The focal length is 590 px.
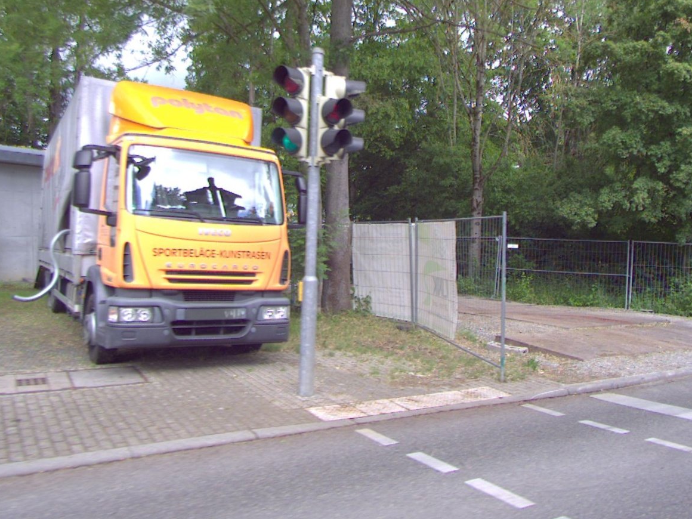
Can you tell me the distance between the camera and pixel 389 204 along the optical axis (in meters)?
27.5

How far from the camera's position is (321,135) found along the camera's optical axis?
5.67 metres

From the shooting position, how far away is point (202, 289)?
6608 millimetres

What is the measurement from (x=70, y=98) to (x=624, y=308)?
13.5 meters

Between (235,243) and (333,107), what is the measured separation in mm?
1996

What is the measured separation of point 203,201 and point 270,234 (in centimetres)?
155

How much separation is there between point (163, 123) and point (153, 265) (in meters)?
1.68

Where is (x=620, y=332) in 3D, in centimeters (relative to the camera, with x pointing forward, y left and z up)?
(1126, -516, -132)

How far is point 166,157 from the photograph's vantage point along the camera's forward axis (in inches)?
266

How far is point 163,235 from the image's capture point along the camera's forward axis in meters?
6.37

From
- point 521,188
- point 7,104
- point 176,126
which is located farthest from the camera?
point 7,104

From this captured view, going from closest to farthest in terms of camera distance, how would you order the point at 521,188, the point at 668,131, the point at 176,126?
the point at 176,126 → the point at 668,131 → the point at 521,188

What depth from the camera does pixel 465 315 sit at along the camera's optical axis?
1204cm

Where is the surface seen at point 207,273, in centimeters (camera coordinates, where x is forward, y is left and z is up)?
(662, 158, -15)

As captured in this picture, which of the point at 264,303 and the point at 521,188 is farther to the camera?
the point at 521,188

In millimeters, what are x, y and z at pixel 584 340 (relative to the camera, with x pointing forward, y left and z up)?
(10042, -4016, -1304)

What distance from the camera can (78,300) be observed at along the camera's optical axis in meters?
8.13

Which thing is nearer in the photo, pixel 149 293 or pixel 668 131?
pixel 149 293

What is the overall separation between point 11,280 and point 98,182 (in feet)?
33.3

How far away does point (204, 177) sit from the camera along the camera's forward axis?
8.03 meters

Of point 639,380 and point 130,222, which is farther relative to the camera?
point 639,380

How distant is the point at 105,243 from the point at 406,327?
544cm

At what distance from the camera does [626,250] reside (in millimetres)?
18059
